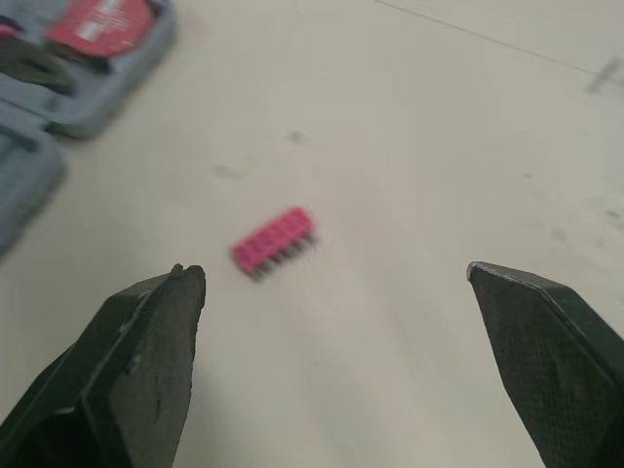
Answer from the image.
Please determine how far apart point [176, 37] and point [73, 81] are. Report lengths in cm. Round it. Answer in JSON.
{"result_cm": 7}

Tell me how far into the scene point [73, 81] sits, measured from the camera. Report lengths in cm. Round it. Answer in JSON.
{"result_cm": 24}

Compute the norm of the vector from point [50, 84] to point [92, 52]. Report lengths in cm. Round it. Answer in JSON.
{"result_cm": 3}

